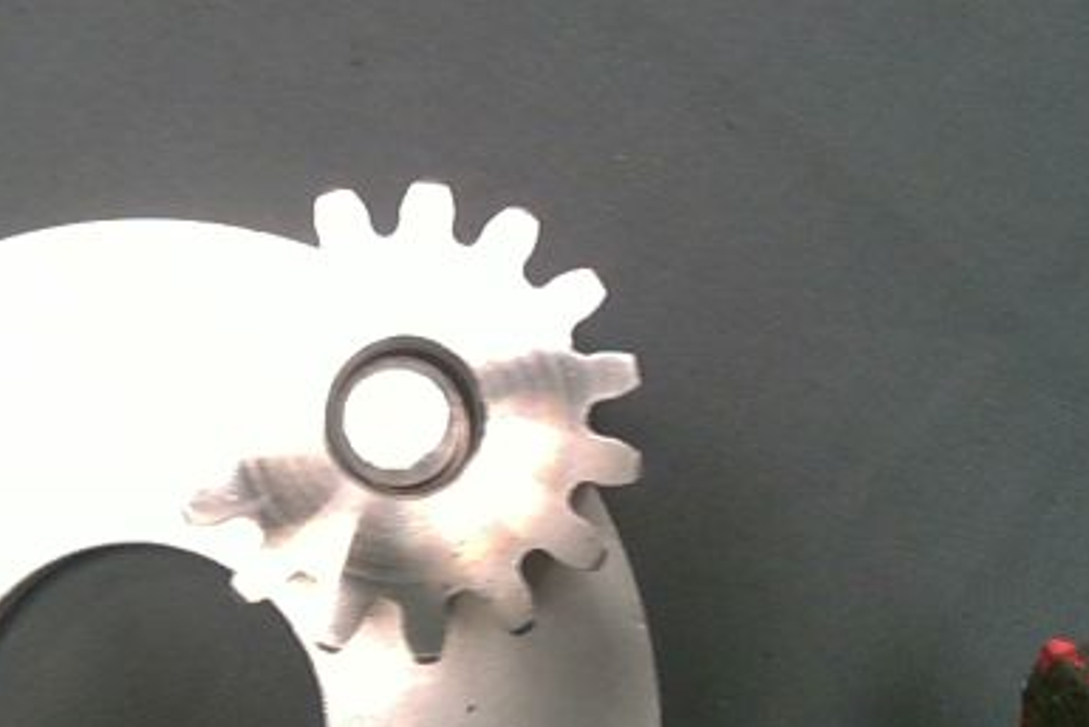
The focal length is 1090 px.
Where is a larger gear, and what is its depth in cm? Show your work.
Position in the image: (431, 465)
Opposite edges: (353, 635), (528, 215)
Size in pixels = √((528 - 353)² + (635 - 215)²) = 455 px
Actual size ≈ 4.8 cm
Depth = focal length × actual size / size in pixels = 1090 × 4.8 / 455 = 11.5 cm
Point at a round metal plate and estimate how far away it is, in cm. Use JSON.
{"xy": [29, 408], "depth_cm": 14.4}
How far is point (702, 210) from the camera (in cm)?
15.2
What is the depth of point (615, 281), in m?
0.150
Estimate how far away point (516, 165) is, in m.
0.151
